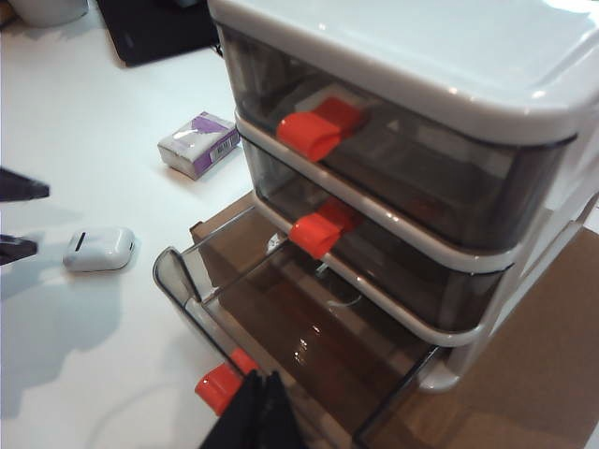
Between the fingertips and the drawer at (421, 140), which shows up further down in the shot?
the fingertips
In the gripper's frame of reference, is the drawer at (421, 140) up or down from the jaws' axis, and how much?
up: 1.6 inches
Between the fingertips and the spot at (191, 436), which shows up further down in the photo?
the spot at (191, 436)
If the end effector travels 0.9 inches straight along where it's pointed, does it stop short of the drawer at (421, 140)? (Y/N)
Y
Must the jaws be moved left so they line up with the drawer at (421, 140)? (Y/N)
N
